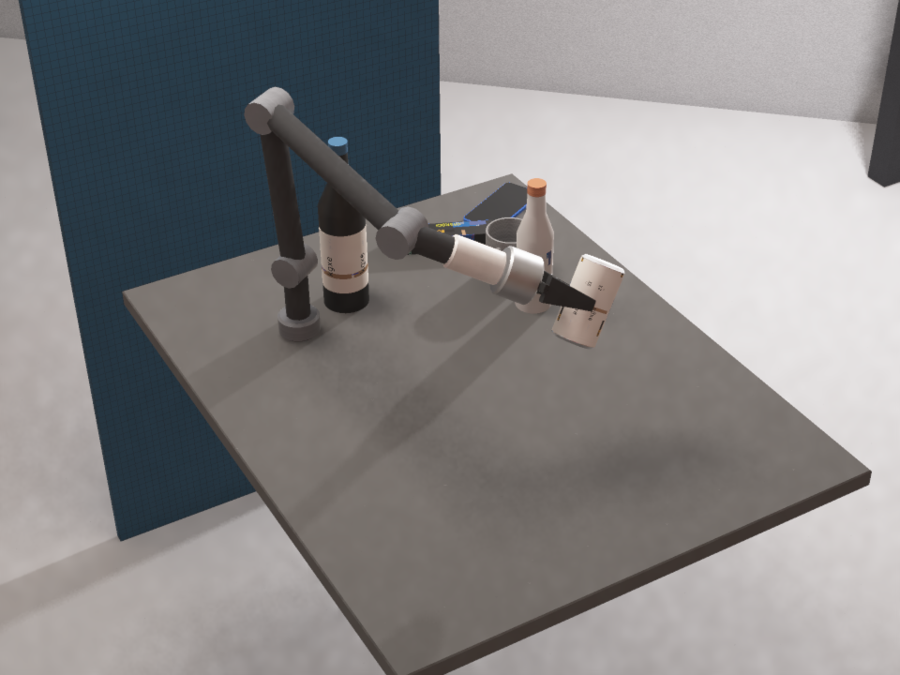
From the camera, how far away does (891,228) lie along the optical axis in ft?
13.995

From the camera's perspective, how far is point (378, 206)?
2.102 meters

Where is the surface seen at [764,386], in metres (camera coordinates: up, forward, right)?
(-0.076, 2.373, 0.485)

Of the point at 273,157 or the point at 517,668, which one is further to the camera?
the point at 517,668

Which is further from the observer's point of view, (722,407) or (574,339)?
(722,407)

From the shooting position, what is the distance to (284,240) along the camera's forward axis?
2.376 m

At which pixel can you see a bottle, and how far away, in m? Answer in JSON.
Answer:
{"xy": [342, 247], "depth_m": 2.460}

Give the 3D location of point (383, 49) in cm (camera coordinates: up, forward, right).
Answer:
(55.7, 296.8, -12.8)

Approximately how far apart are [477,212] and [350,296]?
36.9cm

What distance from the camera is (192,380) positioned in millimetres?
2396

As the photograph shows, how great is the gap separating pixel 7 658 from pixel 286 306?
107.2 centimetres

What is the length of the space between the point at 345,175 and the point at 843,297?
2.192m

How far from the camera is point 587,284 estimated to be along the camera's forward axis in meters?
2.144

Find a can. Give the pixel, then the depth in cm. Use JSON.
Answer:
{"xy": [596, 287], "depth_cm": 214.1}

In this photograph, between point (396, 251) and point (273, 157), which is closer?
point (396, 251)

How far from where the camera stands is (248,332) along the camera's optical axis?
2.497m

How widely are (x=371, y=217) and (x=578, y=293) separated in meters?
0.305

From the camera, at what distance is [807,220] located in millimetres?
4300

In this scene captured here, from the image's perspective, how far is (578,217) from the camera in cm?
432.4
